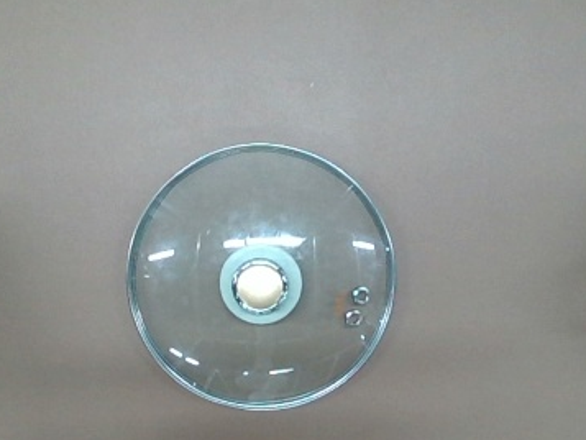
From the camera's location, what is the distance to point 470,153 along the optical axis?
22.42 inches

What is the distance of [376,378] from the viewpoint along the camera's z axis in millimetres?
571

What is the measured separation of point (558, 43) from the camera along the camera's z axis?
1.870 feet

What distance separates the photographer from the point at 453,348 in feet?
1.876

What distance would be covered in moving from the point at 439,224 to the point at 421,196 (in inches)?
1.15

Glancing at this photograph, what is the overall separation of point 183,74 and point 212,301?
20.0 cm

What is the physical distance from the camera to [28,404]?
22.10 inches

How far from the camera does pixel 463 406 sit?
0.573 metres

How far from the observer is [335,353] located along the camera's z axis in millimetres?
569

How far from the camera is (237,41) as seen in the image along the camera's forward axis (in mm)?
562

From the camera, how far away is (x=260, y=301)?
1.676 ft

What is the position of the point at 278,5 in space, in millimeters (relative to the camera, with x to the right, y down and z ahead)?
(-14, -181, 563)

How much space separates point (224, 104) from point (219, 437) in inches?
11.81

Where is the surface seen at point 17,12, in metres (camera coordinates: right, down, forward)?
(-0.240, -0.180, 0.556)

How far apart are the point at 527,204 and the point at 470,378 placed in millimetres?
161

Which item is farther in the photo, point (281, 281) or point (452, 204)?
point (452, 204)

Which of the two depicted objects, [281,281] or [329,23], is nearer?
[281,281]

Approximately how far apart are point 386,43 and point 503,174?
15.1 cm

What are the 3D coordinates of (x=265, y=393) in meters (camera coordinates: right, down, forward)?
(-0.026, 0.158, 0.567)

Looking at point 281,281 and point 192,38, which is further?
point 192,38

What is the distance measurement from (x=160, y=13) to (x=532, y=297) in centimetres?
40.9
